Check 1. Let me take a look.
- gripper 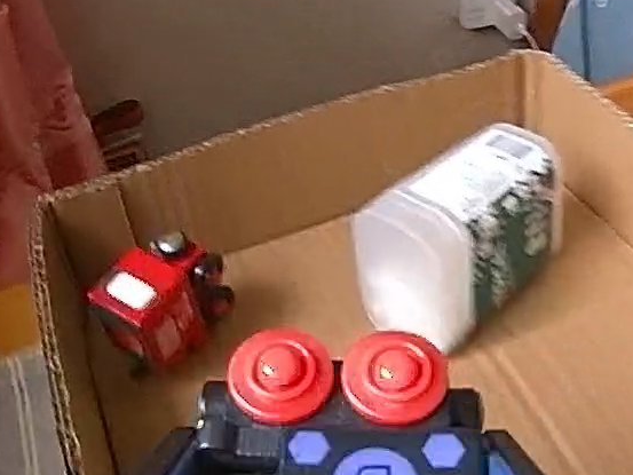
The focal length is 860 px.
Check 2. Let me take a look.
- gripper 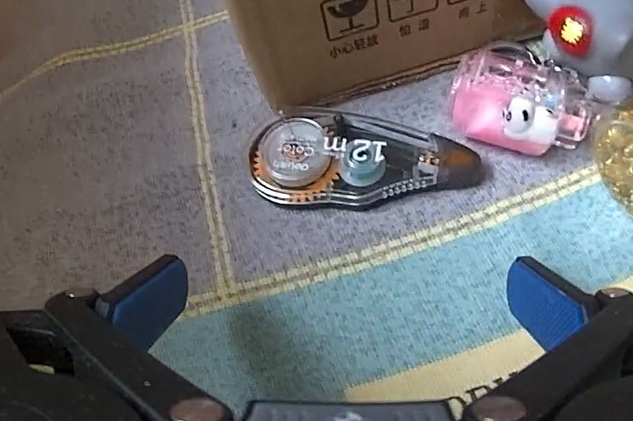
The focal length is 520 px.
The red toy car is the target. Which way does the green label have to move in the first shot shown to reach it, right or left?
left
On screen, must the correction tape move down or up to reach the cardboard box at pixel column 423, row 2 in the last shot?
up
